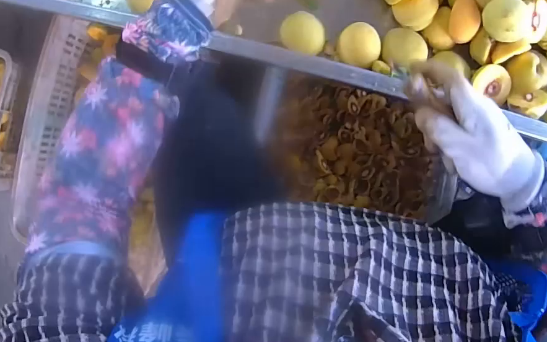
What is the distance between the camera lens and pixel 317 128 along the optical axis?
0.720m

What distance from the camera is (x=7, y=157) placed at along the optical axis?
2.685 ft

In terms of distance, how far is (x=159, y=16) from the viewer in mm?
296

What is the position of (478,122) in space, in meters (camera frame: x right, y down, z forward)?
(0.174, -0.036, 0.288)

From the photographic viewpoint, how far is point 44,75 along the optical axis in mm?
701

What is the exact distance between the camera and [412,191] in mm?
690

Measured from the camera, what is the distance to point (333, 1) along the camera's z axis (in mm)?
467

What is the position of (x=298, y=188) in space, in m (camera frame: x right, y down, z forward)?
(0.045, 0.033, 0.699)

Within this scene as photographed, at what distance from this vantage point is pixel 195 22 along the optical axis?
31.0 centimetres

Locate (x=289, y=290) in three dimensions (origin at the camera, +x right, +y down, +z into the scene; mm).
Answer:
(11, 83, 255)

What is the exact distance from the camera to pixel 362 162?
697 mm

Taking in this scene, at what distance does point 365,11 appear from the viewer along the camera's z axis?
1.524 feet
